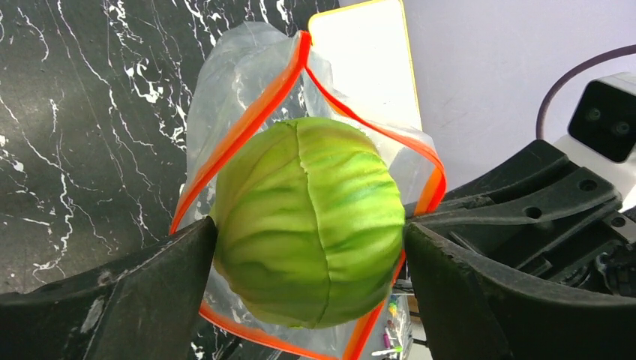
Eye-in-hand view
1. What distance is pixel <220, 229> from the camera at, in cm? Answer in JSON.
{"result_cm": 13.6}
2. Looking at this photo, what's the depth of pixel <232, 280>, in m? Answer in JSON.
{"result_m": 0.132}
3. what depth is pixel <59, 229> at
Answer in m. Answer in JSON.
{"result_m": 0.265}
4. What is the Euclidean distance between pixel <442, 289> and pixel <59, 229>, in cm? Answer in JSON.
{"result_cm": 29.9}
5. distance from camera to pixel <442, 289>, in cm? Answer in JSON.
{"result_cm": 10.1}
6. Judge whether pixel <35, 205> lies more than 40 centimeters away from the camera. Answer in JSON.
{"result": false}
